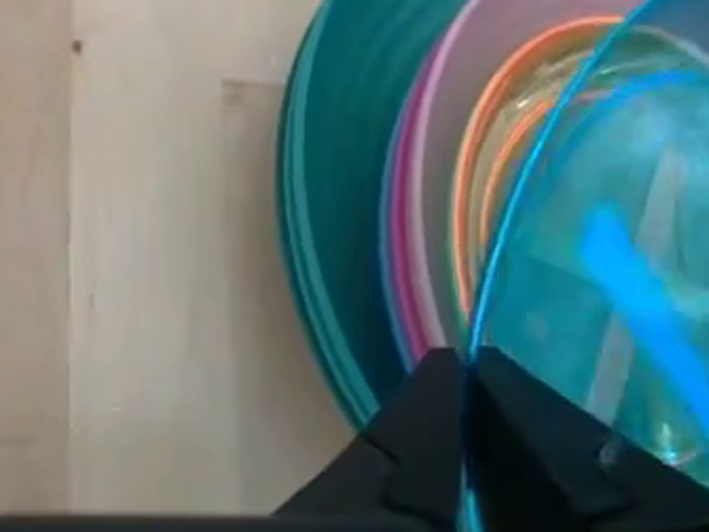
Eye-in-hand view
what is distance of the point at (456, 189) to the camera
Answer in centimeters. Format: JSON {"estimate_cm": 17.3}
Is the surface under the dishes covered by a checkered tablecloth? No, the surface is bare, light wood.
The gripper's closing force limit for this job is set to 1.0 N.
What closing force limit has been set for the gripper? 1.0 N
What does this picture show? A dark gripper is at the rim of a see-through blue dish above other colorful dishes on a light wooden surface.
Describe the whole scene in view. A stack of colorful plastic dishes in teal, pink, orange and translucent blue sits on a pale wooden surface. A dark gripper reaches in from the bottom edge, with its fingers at the rim of the clear blue dish. A bright blue strip shows through or inside that dish.
